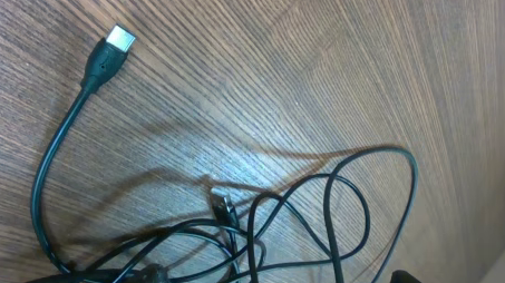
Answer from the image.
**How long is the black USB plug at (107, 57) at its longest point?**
About 0.029 meters, I think.

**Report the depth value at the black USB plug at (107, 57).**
The camera is 0.141 meters from the black USB plug at (107, 57).

